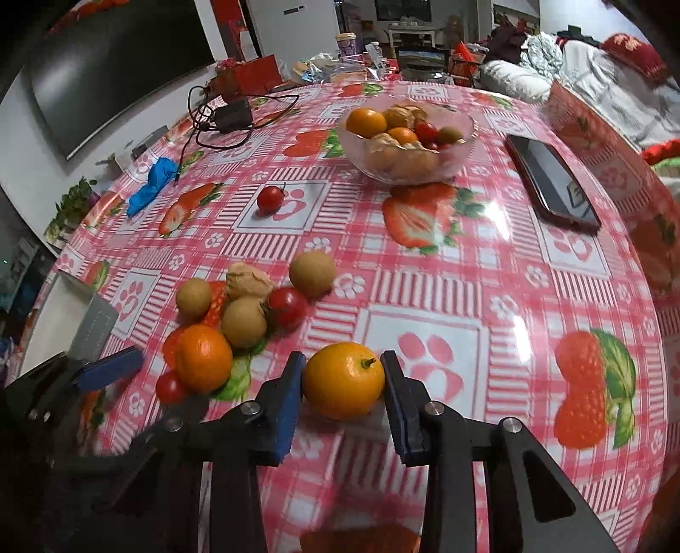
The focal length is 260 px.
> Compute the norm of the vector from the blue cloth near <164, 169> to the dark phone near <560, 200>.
19.2 inches
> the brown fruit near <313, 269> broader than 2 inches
no
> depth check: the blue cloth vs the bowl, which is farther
the blue cloth
